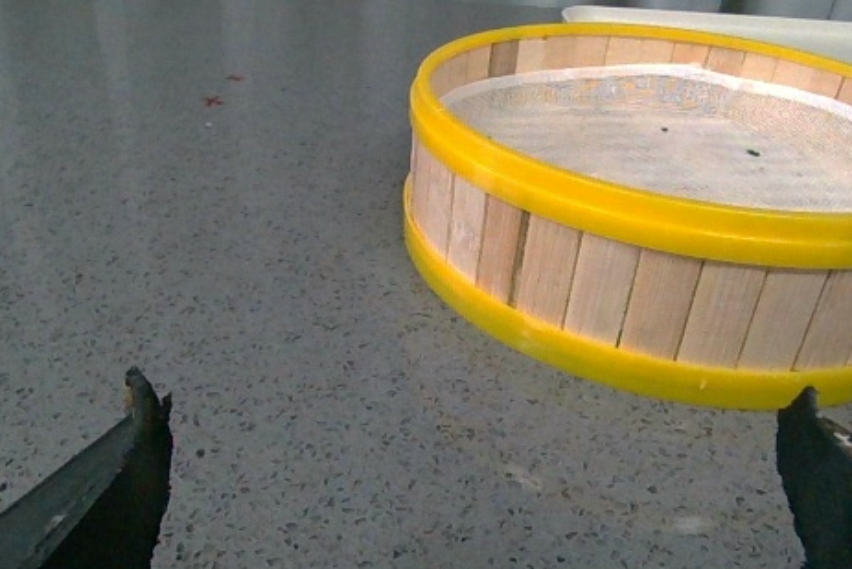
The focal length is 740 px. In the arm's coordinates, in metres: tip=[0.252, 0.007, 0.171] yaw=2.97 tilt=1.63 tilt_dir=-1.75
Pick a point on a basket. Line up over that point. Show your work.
Basket: pixel (670, 291)
Going straight down, the gripper lands: below the image
Offset right in the image ≈ 0.070 m
Offset up in the image ≈ 0.105 m
Image right, in the arm's axes = (cos(yaw), sin(yaw)) = (cos(2.97), sin(2.97)) = (-0.985, 0.171)
Image up, in the arm's axes = (-sin(yaw), cos(yaw)) = (-0.171, -0.985)
Move = offset right * image right + offset up * image up = 0.070 * (-0.985, 0.171) + 0.105 * (-0.171, -0.985) = (-0.087, -0.091) m
Target = tip + move = (0.252, 0.007) + (-0.087, -0.091) = (0.165, -0.084) m
Length of the move = sqrt((-0.087)^2 + (-0.091)^2) = 0.126 m
Lined up to begin with (within 0.02 m)? 0.126 >= 0.02, so no
